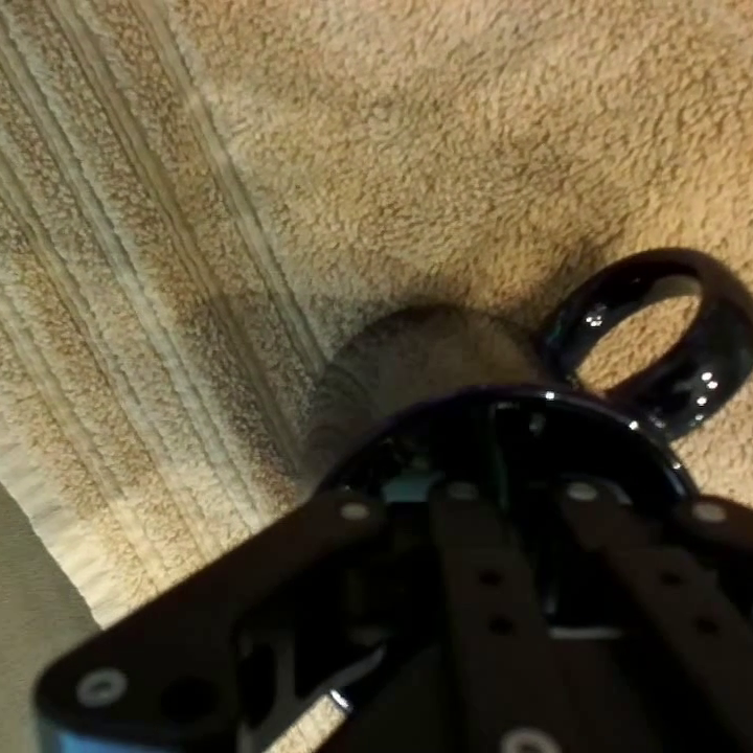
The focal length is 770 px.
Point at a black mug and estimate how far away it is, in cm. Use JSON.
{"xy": [451, 401], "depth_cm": 14.3}
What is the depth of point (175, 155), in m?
0.220
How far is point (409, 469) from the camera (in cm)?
14.6
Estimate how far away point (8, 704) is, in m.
1.190
